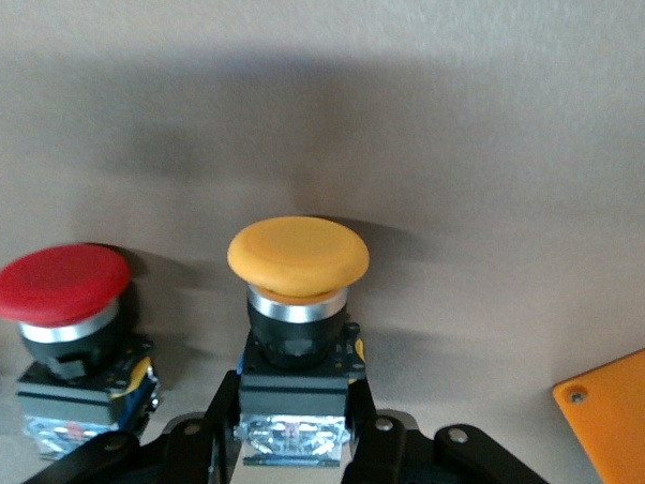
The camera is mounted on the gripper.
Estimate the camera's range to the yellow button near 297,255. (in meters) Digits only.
0.110

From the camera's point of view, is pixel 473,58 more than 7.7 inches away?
no

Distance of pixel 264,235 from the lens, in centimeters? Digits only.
11.7

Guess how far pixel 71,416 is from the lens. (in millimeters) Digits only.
139

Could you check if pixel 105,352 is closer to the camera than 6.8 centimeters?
no

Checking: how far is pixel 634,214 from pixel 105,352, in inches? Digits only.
6.8

